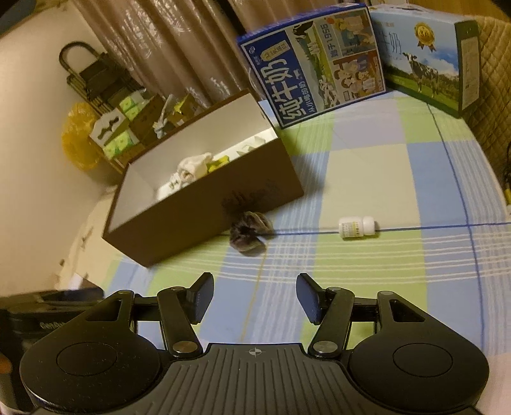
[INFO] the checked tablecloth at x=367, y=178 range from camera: 33cm
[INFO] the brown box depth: 35cm
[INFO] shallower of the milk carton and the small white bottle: the small white bottle
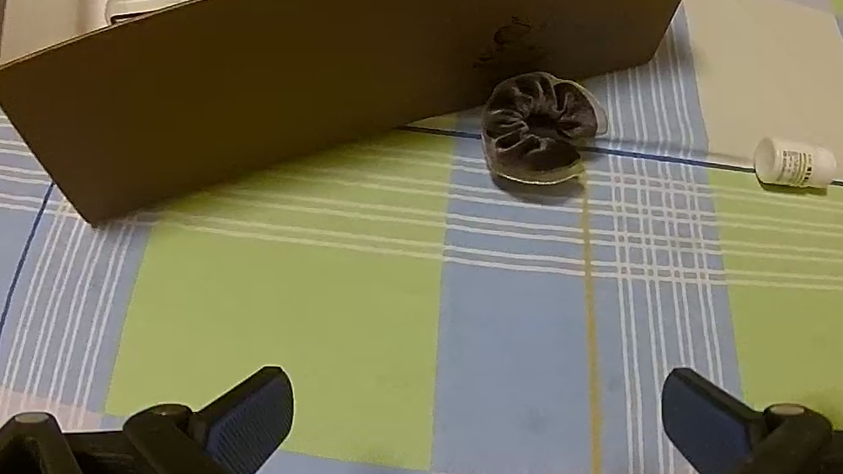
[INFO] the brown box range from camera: 25cm
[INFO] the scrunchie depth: 29cm
